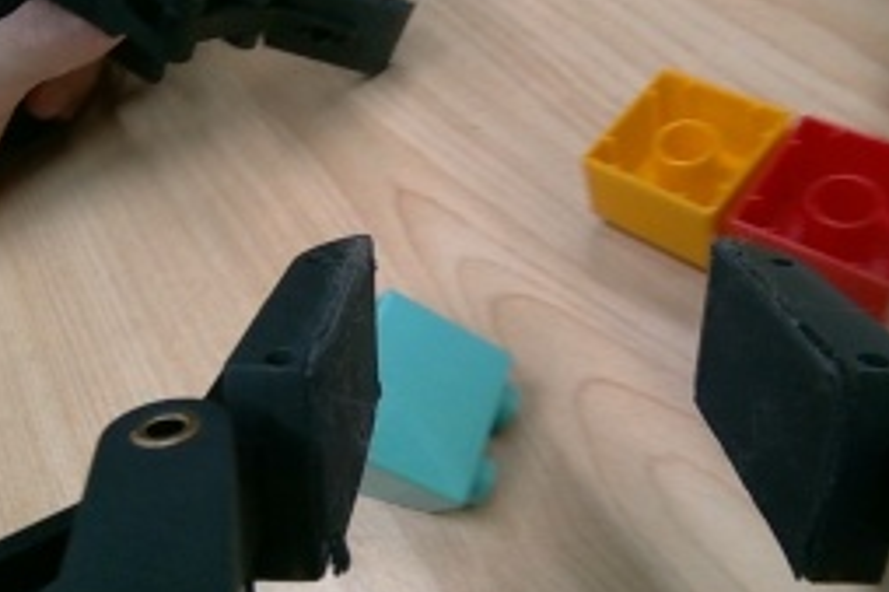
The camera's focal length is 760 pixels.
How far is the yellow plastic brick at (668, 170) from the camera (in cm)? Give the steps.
Actual size: about 3.6 cm
Opposite edges: (631, 232), (719, 89)
Apparent size = sqrt((719 - 631)^2 + (232 - 89)^2) = 168 px
Depth = focal length * actual size / apparent size = 760 * 3.6 / 168 = 16.3 cm
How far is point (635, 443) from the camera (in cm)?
14.7
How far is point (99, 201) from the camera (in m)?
0.233
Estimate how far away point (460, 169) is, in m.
0.201
